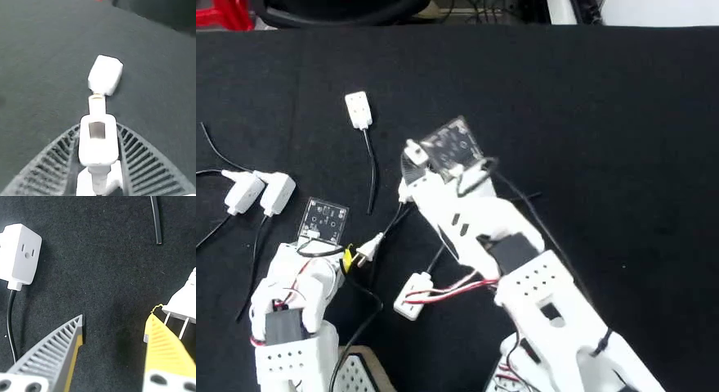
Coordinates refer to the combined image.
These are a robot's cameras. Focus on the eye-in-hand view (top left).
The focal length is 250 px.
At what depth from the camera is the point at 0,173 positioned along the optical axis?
255 mm

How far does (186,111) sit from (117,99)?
8.9 cm

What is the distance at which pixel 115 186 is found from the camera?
0.233 metres

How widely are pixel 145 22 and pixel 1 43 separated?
23.6 cm

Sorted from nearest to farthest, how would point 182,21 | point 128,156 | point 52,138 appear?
point 128,156 → point 52,138 → point 182,21

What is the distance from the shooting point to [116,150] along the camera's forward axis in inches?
4.51

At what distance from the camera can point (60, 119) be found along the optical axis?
29.8 centimetres

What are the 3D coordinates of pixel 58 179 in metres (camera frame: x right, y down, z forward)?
(-0.014, 0.030, 0.093)

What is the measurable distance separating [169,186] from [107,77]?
23.6 centimetres

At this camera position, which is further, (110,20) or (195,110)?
(110,20)

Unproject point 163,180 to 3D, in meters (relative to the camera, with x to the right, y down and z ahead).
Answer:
(0.024, 0.030, 0.090)

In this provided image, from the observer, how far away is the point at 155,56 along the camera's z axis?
0.375m

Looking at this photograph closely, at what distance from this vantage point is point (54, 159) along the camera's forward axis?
10.4 centimetres

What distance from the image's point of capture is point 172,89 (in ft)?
1.085

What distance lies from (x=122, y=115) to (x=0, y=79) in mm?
168

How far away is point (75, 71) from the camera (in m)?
0.350

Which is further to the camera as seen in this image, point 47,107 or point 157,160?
point 47,107
